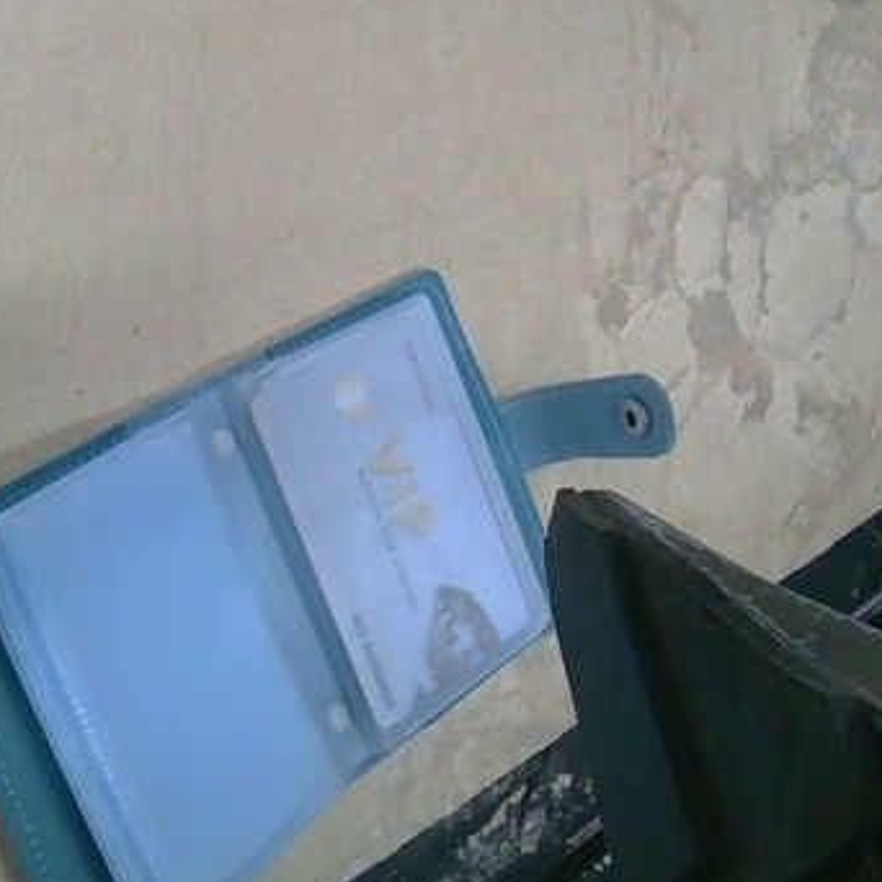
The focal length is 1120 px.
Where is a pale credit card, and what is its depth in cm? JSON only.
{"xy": [359, 408], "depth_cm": 27.1}
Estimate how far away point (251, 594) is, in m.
0.25
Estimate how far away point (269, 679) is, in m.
0.25
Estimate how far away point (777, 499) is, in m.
0.37
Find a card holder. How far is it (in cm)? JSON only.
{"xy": [223, 602], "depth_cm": 24.8}
